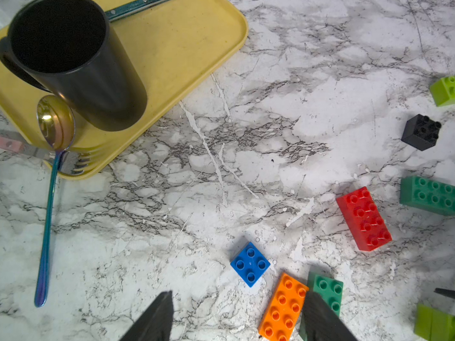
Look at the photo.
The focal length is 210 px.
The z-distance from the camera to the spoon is 8.8 inches.
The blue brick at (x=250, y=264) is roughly 1.2 inches across.
